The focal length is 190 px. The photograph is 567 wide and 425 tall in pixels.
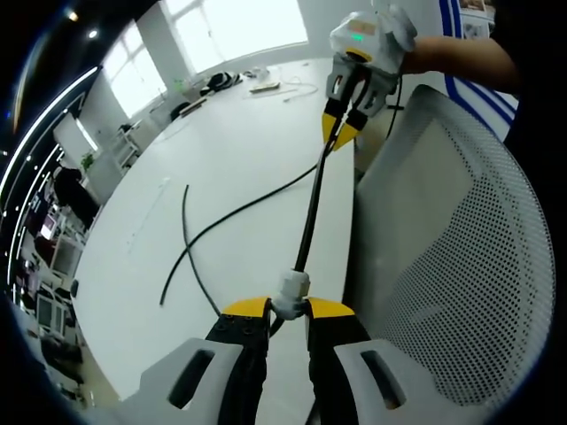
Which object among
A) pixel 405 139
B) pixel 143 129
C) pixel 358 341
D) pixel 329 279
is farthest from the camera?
pixel 143 129

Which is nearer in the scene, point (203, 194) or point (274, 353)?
point (274, 353)

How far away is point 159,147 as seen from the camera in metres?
0.81

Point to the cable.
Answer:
(310,208)

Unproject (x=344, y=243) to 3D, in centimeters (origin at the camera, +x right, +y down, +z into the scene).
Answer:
(9.3, 4.8, 28.9)

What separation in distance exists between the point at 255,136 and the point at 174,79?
2719 millimetres

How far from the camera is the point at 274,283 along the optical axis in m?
0.28

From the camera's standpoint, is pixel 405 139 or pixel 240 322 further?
pixel 405 139

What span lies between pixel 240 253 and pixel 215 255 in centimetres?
5.4

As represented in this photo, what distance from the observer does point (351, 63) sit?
0.516ft

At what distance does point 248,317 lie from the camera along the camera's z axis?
81 mm

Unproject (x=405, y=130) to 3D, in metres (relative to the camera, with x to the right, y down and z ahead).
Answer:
(0.162, -0.112, 0.199)

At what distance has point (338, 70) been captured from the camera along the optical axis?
0.17 metres

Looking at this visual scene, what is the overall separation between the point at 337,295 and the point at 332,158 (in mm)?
297

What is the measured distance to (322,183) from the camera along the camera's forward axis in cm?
37.1

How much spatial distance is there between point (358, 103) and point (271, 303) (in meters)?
0.22

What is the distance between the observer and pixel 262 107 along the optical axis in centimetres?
69.2

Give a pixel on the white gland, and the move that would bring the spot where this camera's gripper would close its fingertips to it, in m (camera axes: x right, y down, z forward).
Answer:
(291, 290), offset (0.000, -0.010, -0.006)

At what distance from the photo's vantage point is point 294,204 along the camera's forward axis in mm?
358
